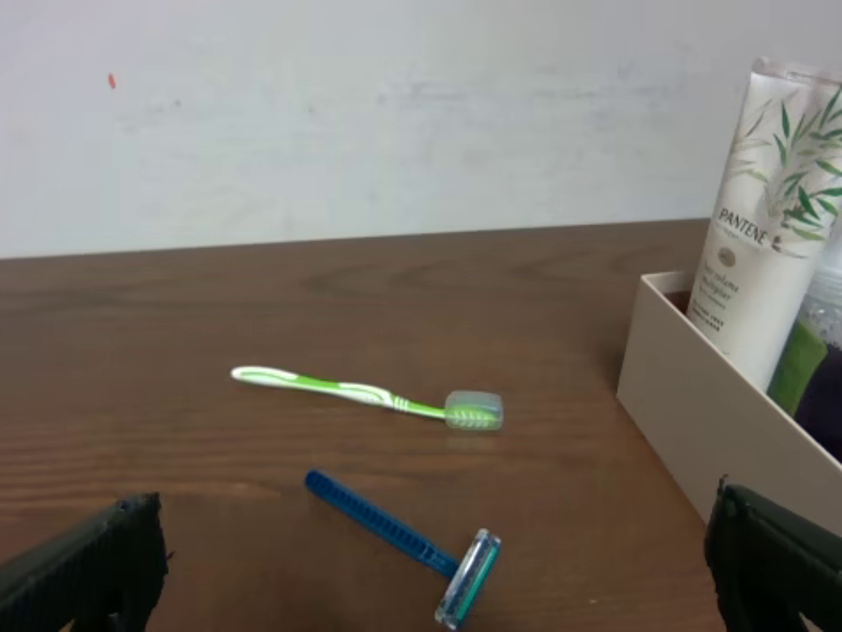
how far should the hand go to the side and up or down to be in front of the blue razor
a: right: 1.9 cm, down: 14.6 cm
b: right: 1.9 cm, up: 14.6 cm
a

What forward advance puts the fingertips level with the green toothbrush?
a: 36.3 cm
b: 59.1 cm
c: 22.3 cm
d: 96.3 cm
c

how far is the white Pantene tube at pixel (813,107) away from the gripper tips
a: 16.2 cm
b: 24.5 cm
b

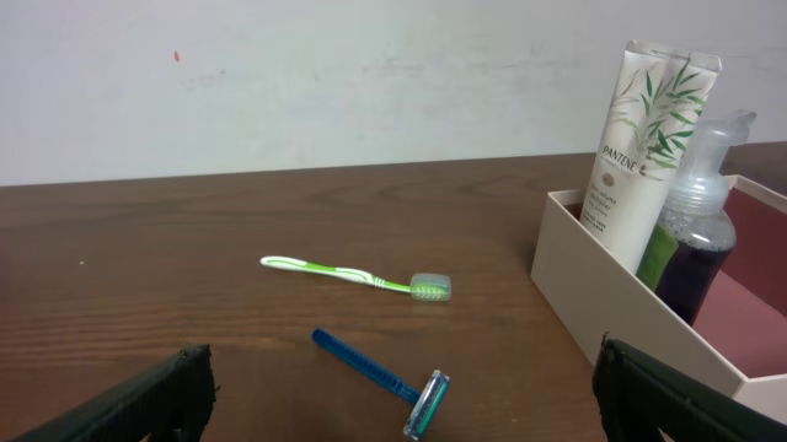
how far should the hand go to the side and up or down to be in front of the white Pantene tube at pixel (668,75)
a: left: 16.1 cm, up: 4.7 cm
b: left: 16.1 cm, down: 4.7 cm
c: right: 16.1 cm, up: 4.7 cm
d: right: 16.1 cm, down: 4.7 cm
c

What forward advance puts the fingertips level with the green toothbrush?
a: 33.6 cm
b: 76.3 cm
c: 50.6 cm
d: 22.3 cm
d

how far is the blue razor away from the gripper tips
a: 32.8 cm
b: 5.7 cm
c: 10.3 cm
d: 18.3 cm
d

